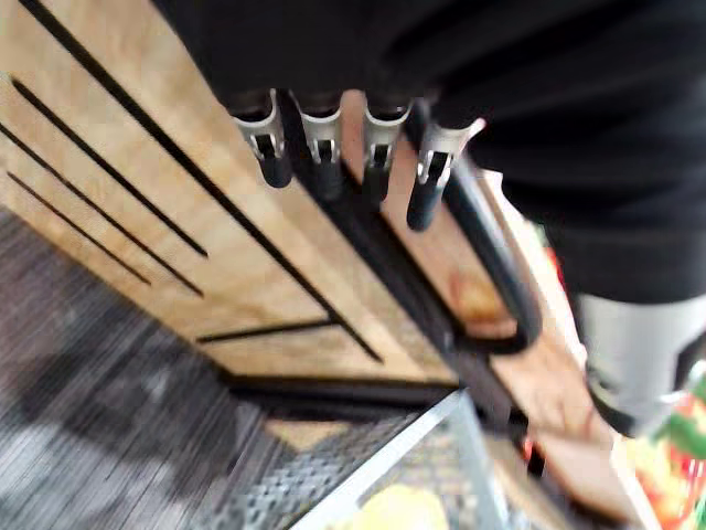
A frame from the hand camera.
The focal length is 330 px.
1. nearer the camera? the spot at (544, 156) or the spot at (79, 77)
the spot at (544, 156)
2. Report the point-to-point distance between the spot at (544, 156) and the spot at (32, 422).
0.948 meters
3. From this vantage point, how far off is the spot at (521, 148)?
0.066 meters
4. Please report the distance between the lens and the spot at (603, 455).
0.297 meters
5. Between the spot at (32, 422) and the spot at (666, 216), which is further from where the shot was taken?
the spot at (32, 422)
6. Tell me the distance between the spot at (521, 148) and the spot at (385, 66).
0.031 meters
7. What's the camera depth reading for the spot at (385, 66)?
0.062 meters
